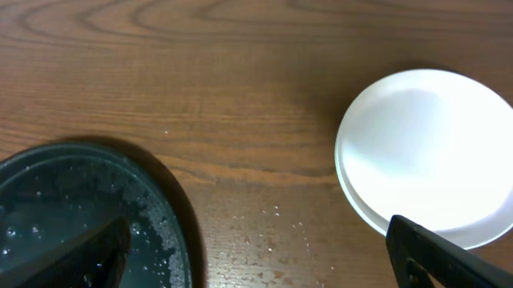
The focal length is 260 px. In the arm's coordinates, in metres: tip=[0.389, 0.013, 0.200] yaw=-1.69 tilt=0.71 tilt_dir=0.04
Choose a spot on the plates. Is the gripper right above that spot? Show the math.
Plates: at (428, 152)
Where the gripper would land: (279, 222)
Offset right in the picture ≈ 0.165 m
Offset up in the picture ≈ 0.075 m
Picture right, in the arm's axes = (cos(yaw), sin(yaw)) = (cos(-1.69), sin(-1.69)) = (-0.119, -0.993)
Picture up, in the arm's axes = (-sin(yaw), cos(yaw)) = (0.993, -0.119)
Move = offset right × picture right + offset up × picture up = 0.165 × (-0.119, -0.993) + 0.075 × (0.993, -0.119) = (0.055, -0.173) m
Target = tip + move = (0.389, 0.013) + (0.055, -0.173) = (0.444, -0.160) m
Length of the move = √(0.055² + (-0.173)²) = 0.182 m
Lined up (within 0.02 m)? 0.182 ≥ 0.02, so no
